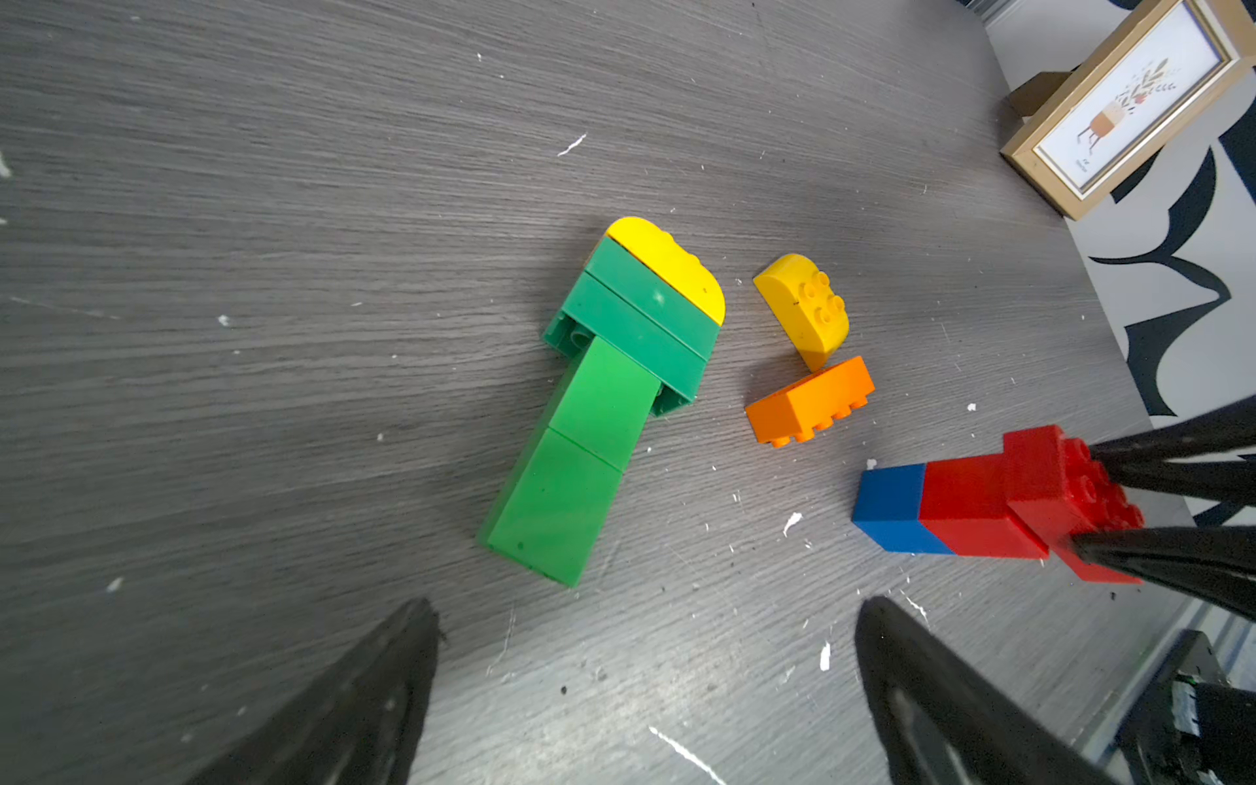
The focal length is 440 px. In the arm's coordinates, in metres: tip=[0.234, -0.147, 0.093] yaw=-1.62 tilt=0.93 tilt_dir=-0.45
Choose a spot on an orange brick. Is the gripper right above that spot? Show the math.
Orange brick: at (800, 410)
Going straight down, the gripper lands at: (540, 598)
Offset right in the image ≈ 0.107 m
Offset up in the image ≈ 0.071 m
Image right, in the arm's axes = (cos(yaw), sin(yaw)) = (cos(-1.62), sin(-1.62)) = (-0.049, -0.999)
Image up, in the arm's axes = (-sin(yaw), cos(yaw)) = (0.999, -0.049)
Move = offset right × image right + offset up × image up = 0.107 × (-0.049, -0.999) + 0.071 × (0.999, -0.049) = (0.066, -0.110) m
New position = tip + move = (0.234, -0.147) + (0.066, -0.110) = (0.300, -0.257) m
Length of the move = √(0.066² + (-0.110)²) = 0.128 m
Lined up (within 0.02 m)? 0.128 ≥ 0.02, so no
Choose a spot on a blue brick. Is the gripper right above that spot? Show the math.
Blue brick: at (891, 488)
Going straight down, the gripper lands at: (540, 598)
Offset right in the image ≈ 0.180 m
Offset up in the image ≈ 0.044 m
Image right, in the arm's axes = (cos(yaw), sin(yaw)) = (cos(-1.62), sin(-1.62)) = (-0.049, -0.999)
Image up, in the arm's axes = (-sin(yaw), cos(yaw)) = (0.999, -0.049)
Move = offset right × image right + offset up × image up = 0.180 × (-0.049, -0.999) + 0.044 × (0.999, -0.049) = (0.035, -0.182) m
New position = tip + move = (0.234, -0.147) + (0.035, -0.182) = (0.269, -0.329) m
Length of the move = √(0.035² + (-0.182)²) = 0.185 m
Lined up (within 0.02 m)? 0.185 ≥ 0.02, so no
